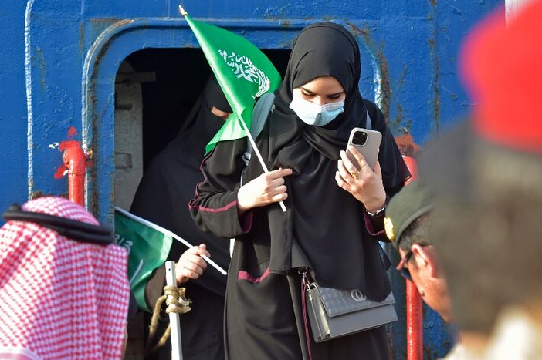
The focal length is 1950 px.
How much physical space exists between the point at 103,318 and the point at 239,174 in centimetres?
309

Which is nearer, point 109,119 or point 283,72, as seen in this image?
point 109,119

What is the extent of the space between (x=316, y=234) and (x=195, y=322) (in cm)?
169

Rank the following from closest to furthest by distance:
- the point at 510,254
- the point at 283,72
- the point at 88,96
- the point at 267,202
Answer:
the point at 510,254 < the point at 267,202 < the point at 88,96 < the point at 283,72

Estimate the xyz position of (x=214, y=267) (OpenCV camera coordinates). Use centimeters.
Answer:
(-27, 41, 912)

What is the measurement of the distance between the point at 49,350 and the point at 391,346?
16.1 ft

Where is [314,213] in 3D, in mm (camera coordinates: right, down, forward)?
(169, 129, 7574)

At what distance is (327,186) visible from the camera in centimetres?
765

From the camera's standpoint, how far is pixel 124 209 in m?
11.1

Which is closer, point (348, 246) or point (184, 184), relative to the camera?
point (348, 246)

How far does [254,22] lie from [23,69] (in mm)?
1127

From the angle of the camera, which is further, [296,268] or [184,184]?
[184,184]

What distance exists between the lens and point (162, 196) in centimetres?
976

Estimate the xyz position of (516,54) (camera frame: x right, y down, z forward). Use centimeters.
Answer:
(25, -13, 197)

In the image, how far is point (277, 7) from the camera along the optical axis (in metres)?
9.32

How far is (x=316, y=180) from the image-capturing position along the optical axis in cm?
765

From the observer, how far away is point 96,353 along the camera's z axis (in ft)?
15.8

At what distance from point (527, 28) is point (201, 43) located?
6470 millimetres

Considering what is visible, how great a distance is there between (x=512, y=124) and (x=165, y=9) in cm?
723

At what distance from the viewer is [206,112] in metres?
10.1

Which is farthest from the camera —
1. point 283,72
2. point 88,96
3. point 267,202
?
point 283,72

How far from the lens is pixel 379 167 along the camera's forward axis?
300 inches

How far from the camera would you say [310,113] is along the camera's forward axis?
25.0ft
